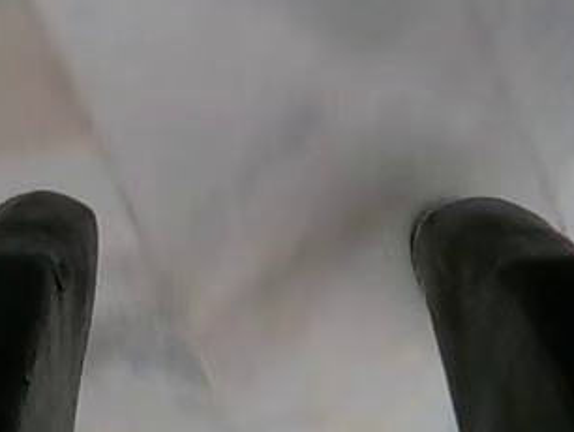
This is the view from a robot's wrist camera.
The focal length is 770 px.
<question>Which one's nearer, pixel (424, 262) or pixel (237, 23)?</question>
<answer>pixel (424, 262)</answer>
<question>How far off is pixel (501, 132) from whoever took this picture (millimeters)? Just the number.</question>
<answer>630</answer>
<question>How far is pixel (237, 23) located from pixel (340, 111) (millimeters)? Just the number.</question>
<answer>111</answer>
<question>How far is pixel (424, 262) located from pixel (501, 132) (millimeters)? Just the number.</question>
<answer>550</answer>
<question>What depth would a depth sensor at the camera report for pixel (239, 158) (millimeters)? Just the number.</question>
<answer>635</answer>
